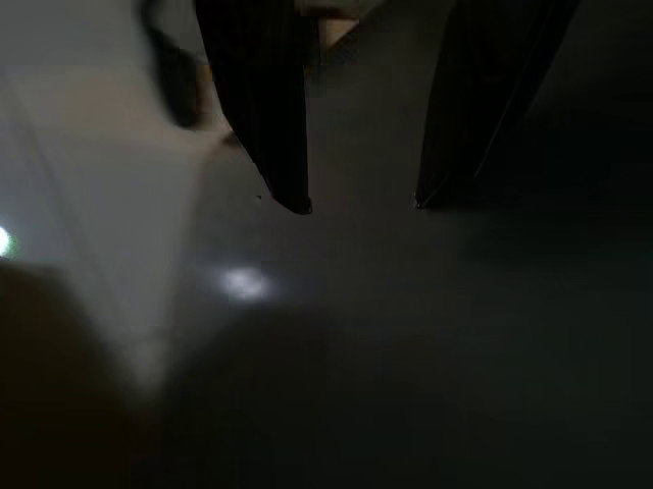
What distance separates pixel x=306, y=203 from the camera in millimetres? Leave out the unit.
101
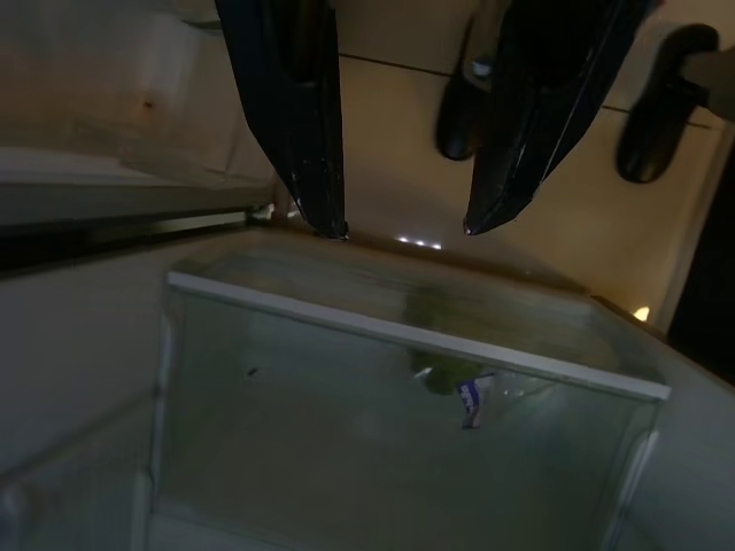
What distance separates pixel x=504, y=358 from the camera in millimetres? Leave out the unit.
405
